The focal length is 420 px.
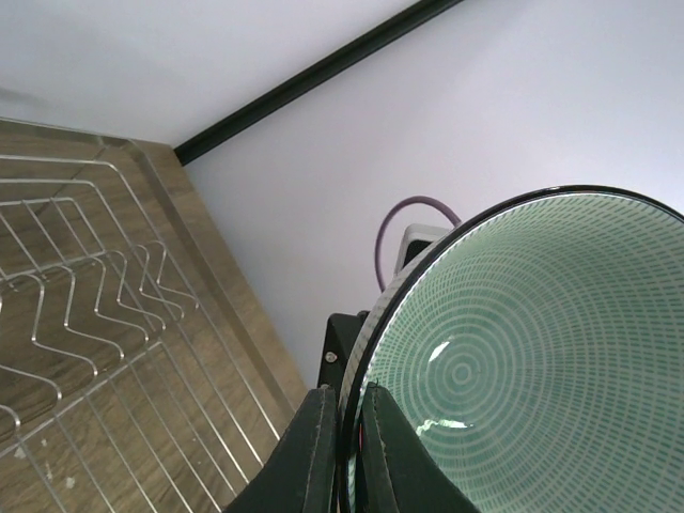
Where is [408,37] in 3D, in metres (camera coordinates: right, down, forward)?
(0.111, -0.396, 0.741)

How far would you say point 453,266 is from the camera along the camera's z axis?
12.1cm

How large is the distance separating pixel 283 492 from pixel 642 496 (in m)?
0.122

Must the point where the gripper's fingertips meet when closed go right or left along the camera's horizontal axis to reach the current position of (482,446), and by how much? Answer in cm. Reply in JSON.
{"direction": "right", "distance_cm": 4.4}

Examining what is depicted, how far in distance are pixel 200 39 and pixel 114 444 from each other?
1.407 ft

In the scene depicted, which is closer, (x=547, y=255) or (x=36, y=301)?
(x=547, y=255)

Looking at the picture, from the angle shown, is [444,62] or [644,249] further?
[444,62]

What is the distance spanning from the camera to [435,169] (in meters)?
0.777

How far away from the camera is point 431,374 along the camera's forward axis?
13.6 cm

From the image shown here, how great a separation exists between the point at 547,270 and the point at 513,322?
0.069 feet

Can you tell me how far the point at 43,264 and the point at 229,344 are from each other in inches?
11.21

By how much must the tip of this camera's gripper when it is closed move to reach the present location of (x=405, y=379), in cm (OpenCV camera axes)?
(1.8, 0.2, 3.5)

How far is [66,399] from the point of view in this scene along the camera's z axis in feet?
1.126

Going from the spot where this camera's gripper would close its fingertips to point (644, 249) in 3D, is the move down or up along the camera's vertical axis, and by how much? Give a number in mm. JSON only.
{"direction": "up", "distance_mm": 38}

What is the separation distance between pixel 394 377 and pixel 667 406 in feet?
0.265

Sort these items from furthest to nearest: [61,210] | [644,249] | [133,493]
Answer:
[61,210] > [133,493] > [644,249]

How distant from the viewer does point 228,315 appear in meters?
0.646

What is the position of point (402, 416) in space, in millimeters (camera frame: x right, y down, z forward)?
(10, 28, 76)

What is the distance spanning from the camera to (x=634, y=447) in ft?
0.411

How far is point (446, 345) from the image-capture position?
137 millimetres

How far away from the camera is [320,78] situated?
2.435 feet

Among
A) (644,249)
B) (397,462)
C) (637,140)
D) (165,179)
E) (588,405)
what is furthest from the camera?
(637,140)

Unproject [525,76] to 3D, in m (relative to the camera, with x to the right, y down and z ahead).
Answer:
(0.318, -0.327, 0.738)

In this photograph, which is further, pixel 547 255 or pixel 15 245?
pixel 15 245

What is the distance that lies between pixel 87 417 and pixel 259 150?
1.842ft

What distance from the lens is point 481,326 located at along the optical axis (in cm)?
13.8

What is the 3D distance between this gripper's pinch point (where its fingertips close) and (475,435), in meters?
0.065
